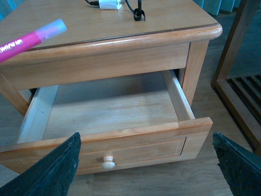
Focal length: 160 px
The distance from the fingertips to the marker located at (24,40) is 18.3 centimeters.
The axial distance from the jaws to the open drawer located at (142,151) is 14.0 centimeters.
